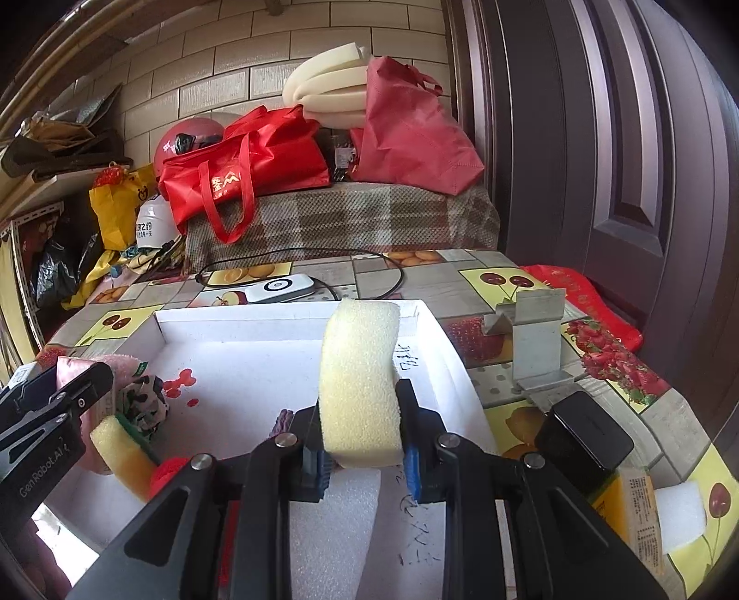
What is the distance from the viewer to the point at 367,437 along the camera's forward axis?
8.2 centimetres

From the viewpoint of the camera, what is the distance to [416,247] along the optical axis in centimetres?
58.4

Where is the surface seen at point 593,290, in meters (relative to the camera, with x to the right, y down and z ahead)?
(0.513, -0.052, 0.491)

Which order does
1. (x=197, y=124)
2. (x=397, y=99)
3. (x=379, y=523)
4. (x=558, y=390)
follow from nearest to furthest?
(x=379, y=523) < (x=558, y=390) < (x=397, y=99) < (x=197, y=124)

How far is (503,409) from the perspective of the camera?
197 millimetres

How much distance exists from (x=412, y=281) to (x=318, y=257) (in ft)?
0.90

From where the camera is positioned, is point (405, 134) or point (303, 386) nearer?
point (303, 386)

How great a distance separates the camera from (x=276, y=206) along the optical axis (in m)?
0.56

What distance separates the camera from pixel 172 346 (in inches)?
10.54

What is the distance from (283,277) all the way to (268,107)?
0.70 m

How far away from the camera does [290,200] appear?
0.55 meters

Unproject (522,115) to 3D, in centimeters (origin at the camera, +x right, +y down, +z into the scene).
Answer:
(35.5, -45.2, 46.0)

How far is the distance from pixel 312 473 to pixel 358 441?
19mm

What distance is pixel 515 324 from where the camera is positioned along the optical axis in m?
0.21

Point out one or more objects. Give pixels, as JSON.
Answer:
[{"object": "dark door", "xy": [624, 139]}]

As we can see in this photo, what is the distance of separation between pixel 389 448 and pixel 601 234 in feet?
2.21

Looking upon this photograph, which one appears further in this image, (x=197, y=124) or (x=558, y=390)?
(x=197, y=124)

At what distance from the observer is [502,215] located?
600mm
